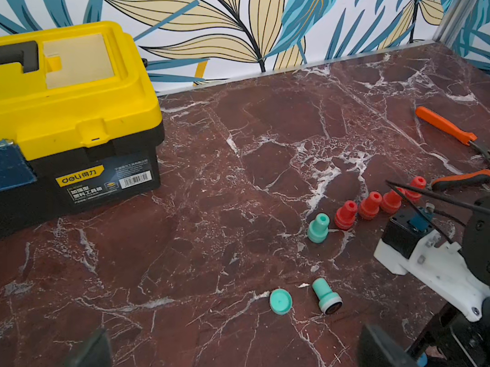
- Is the standing teal stamp @ column 318, row 228 within a radius of 16 cm around the gripper fingertips?
= no
